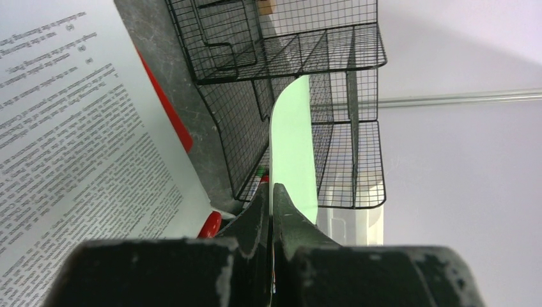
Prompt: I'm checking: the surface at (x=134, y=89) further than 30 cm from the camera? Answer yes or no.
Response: no

